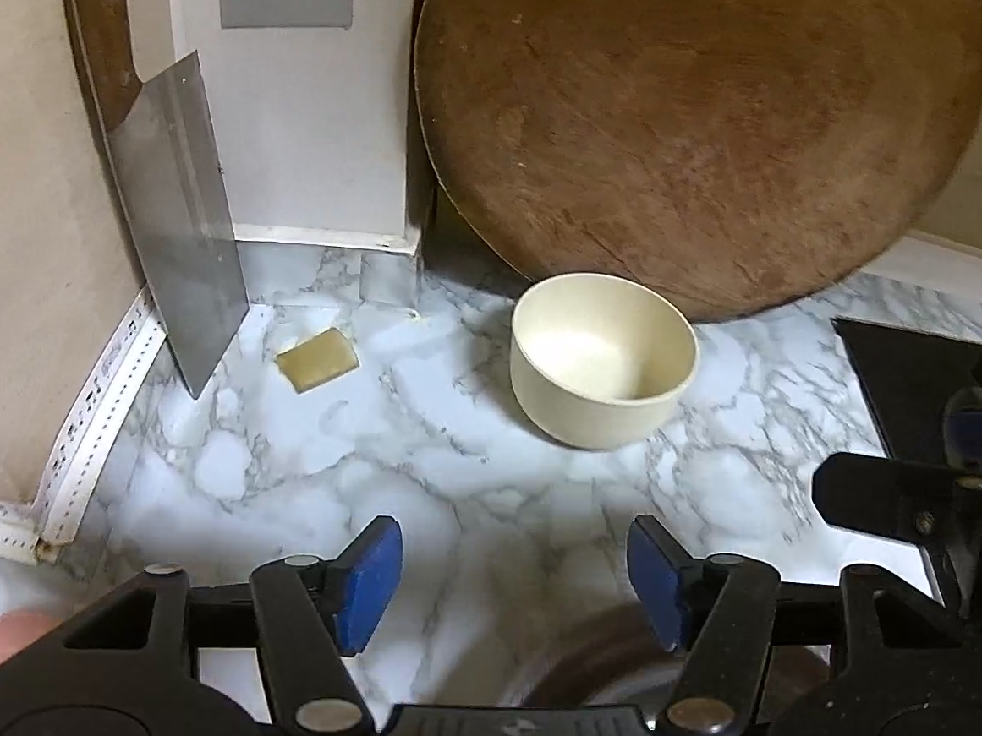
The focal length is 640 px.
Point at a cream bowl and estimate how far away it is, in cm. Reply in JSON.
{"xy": [604, 361], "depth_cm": 43.6}
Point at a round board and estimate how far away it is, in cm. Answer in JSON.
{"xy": [701, 69], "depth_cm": 32.0}
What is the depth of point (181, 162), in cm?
30.8
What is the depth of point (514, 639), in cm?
29.9
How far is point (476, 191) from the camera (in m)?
0.376
